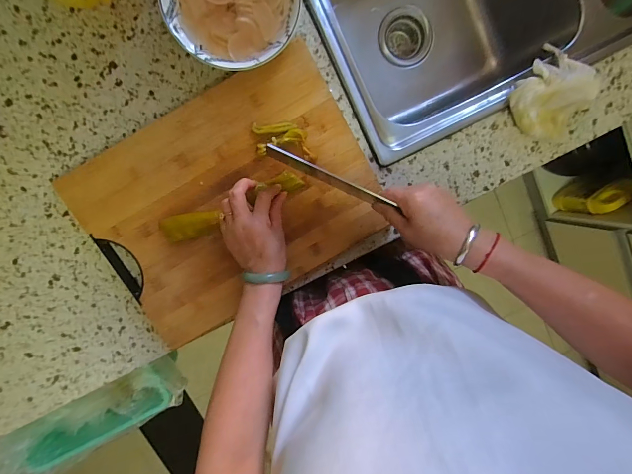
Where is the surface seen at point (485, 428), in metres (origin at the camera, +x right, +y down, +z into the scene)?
(0.099, 0.112, 0.195)

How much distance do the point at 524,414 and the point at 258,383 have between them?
27.4 centimetres

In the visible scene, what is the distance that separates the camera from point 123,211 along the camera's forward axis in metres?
0.47

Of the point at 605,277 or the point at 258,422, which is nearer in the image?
the point at 258,422

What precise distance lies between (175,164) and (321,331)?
307 mm

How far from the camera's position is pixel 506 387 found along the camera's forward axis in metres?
0.21

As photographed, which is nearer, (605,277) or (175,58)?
(175,58)

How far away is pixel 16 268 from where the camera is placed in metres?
0.49

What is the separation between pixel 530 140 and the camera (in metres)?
0.52

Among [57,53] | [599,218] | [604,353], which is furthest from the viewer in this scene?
[599,218]

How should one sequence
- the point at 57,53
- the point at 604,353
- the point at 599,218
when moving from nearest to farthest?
the point at 604,353 < the point at 57,53 < the point at 599,218

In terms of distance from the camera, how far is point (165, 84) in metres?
0.47

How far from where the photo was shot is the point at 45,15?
44.4cm

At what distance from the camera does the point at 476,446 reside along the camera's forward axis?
0.19 meters

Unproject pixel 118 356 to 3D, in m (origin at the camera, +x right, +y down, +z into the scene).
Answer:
(-0.313, 0.189, 0.528)

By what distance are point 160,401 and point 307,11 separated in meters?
0.69

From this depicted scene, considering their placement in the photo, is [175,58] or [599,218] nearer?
[175,58]

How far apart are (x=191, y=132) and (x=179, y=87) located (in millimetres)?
70

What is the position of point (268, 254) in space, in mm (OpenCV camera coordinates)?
(-61, 22, 430)

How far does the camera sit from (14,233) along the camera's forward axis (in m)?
0.49

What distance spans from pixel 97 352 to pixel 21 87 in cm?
39.4

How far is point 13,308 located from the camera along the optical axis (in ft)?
1.65

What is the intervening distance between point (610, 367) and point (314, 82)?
46.5cm
